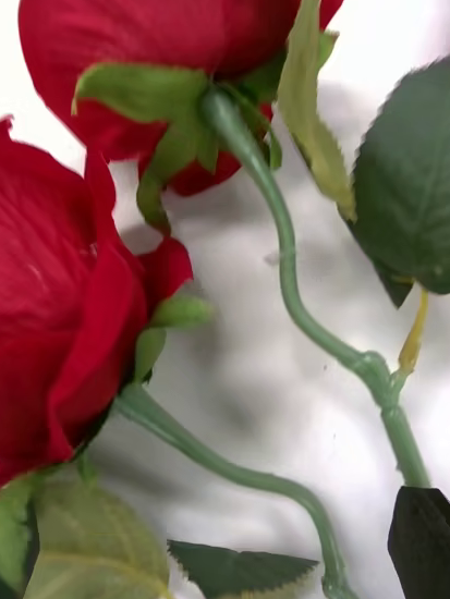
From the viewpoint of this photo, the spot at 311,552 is 13.1 centimetres away.
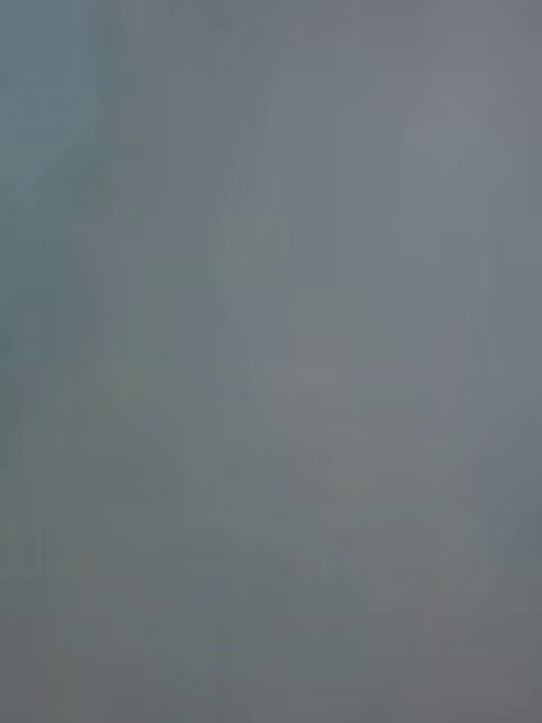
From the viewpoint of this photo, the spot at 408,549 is 36.9 centimetres away.
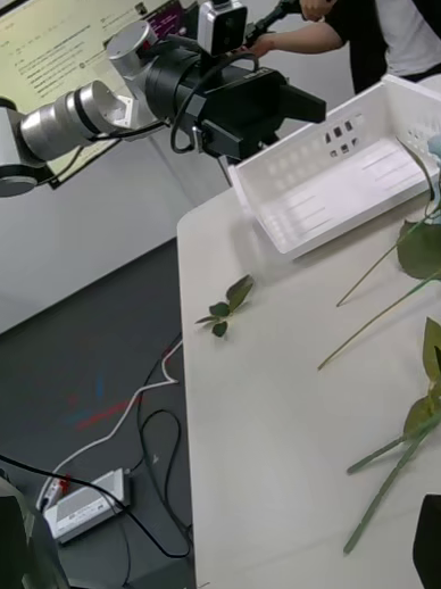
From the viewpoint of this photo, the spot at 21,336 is 298.0 centimetres away.
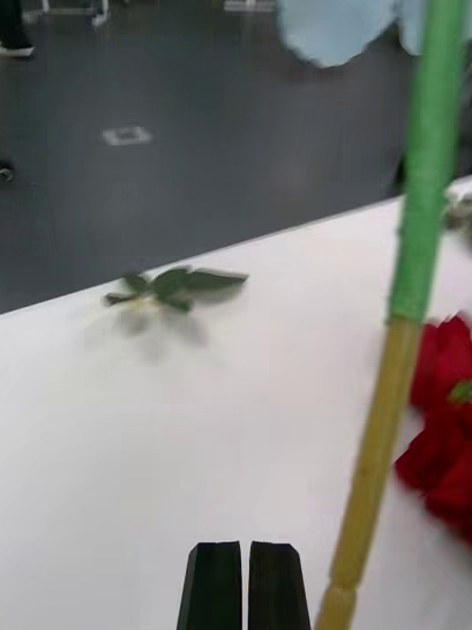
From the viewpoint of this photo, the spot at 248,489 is 31.9 centimetres away.
